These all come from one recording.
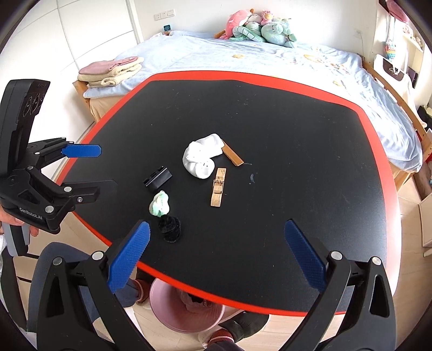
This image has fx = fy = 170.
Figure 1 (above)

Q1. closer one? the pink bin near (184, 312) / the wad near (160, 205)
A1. The wad

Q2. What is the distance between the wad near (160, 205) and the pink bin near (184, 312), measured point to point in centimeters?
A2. 50.0 centimetres

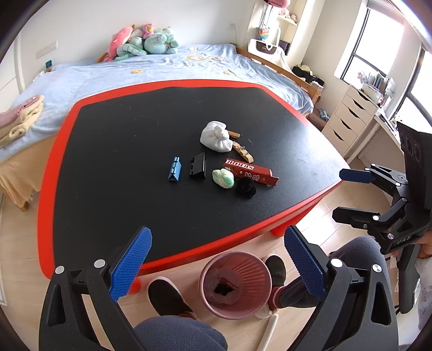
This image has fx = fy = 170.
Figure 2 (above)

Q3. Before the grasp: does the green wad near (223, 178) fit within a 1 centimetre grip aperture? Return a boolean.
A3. False

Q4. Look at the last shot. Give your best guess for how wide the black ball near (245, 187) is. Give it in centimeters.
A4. 3.2 centimetres

